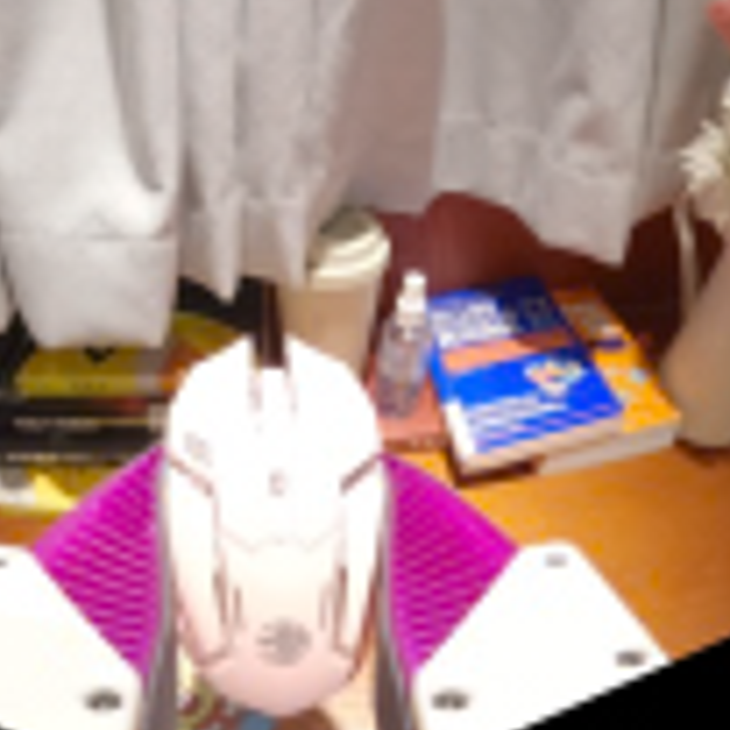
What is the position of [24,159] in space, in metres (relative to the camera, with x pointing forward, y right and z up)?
(0.280, -0.180, 0.104)

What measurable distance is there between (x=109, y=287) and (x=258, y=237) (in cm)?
10.2

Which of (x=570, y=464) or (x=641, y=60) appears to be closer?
(x=641, y=60)

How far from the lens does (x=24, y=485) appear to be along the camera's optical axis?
1.469 ft

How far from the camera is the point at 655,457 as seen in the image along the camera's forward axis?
1.762ft

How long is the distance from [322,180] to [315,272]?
79mm

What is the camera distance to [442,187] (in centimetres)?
54.9

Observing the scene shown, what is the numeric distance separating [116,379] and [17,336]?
0.14m

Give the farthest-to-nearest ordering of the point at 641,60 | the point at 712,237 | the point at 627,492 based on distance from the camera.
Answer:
the point at 712,237
the point at 627,492
the point at 641,60

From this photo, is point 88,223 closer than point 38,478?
Yes

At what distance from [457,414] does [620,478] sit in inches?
6.57

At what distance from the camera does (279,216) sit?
0.37m

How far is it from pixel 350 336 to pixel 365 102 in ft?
0.62

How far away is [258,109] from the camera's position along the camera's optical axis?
32.1cm

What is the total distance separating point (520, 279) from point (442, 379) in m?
0.17

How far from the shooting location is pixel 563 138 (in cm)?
41.9

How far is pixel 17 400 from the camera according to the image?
454 millimetres

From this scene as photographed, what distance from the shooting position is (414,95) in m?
0.42

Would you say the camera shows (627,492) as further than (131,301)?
Yes

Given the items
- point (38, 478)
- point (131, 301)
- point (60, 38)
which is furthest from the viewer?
point (38, 478)

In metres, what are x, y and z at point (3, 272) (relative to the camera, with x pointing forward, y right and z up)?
(0.313, -0.208, 0.046)

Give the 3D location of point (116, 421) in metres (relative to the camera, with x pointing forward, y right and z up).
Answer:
(0.459, -0.190, -0.051)

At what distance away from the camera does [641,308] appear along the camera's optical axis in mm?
690
